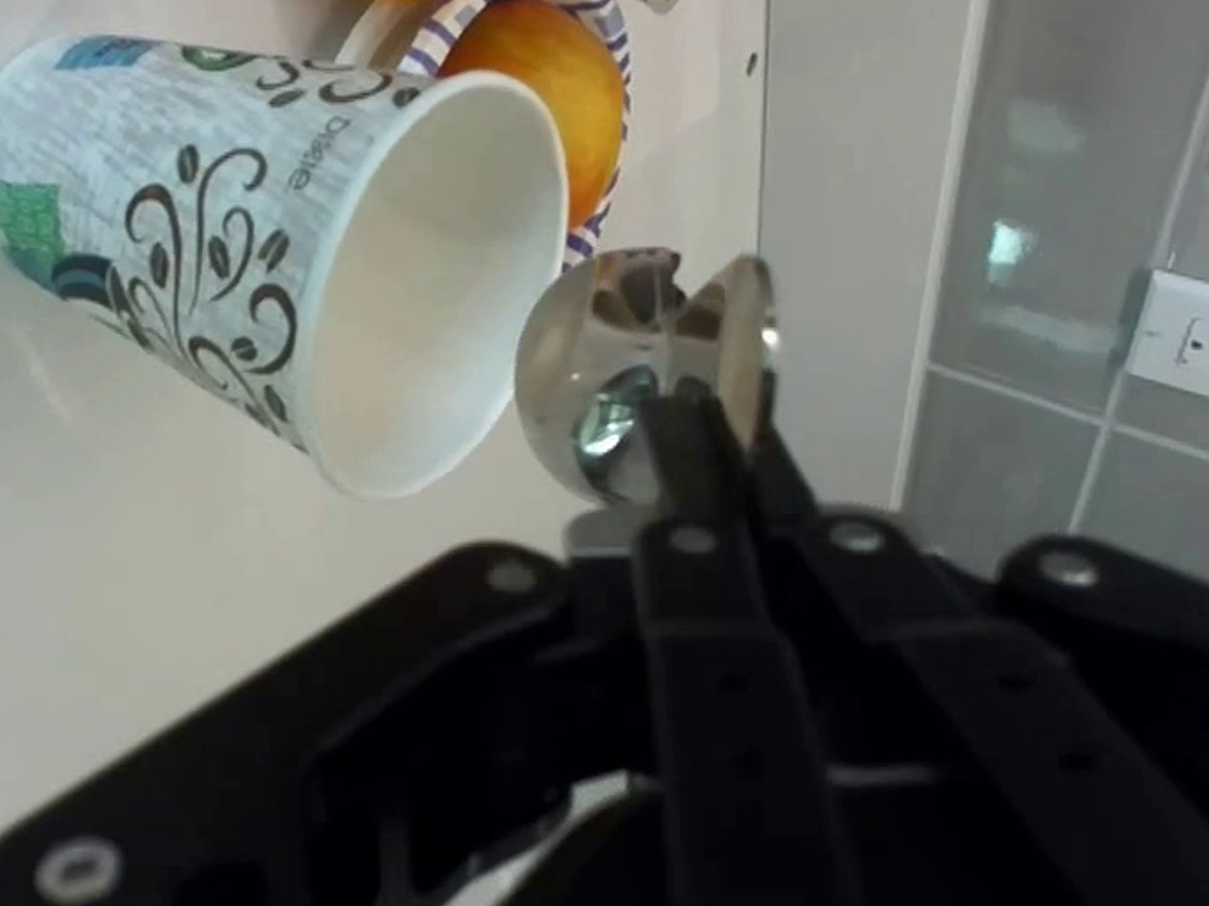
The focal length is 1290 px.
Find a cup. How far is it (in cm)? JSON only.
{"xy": [291, 213], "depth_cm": 22.3}
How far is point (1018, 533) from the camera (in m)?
0.76
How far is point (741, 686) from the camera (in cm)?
9.7
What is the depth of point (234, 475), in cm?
39.7
